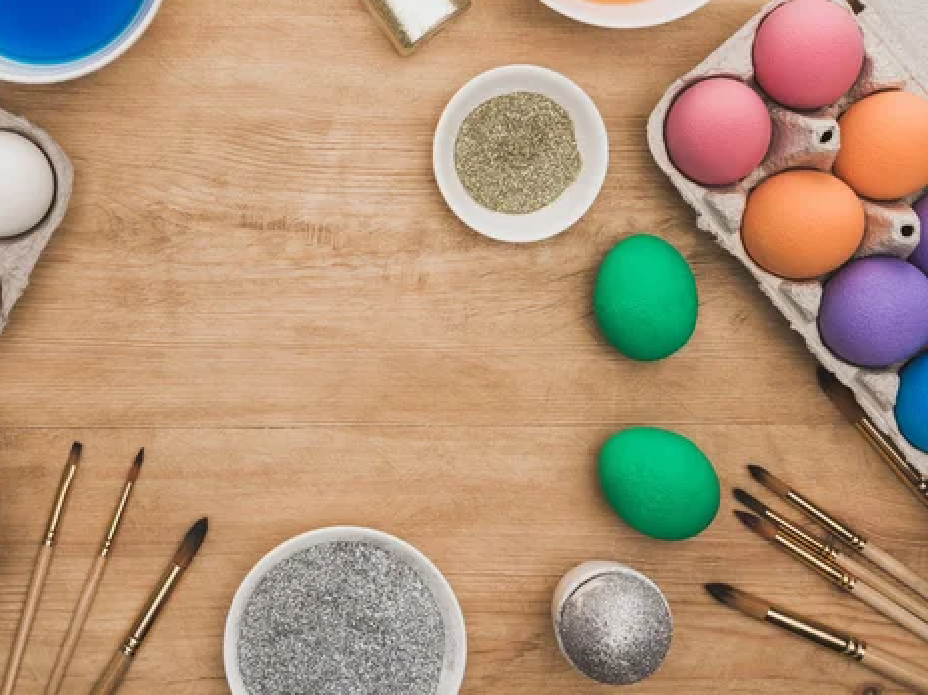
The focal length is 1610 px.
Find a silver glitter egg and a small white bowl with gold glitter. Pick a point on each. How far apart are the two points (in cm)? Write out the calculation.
Silver glitter egg: pixel (611, 622), depth ≈ 68.0 cm
Small white bowl with gold glitter: pixel (519, 152), depth ≈ 72.5 cm
Difference in the image plane ≈ 20.4 cm
Depth difference = 72.5 - 68.0 = 4.5 cm
Straight-line distance = √(difference in the image plane² + depth difference²) = √(20.4² + 4.5²) = 20.9 cm
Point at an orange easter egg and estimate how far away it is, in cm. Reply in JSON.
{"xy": [803, 224], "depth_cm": 68.3}
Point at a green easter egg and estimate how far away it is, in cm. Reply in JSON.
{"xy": [645, 298], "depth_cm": 69.4}
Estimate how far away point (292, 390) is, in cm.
72.9
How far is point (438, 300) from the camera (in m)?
0.729
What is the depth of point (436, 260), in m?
0.729
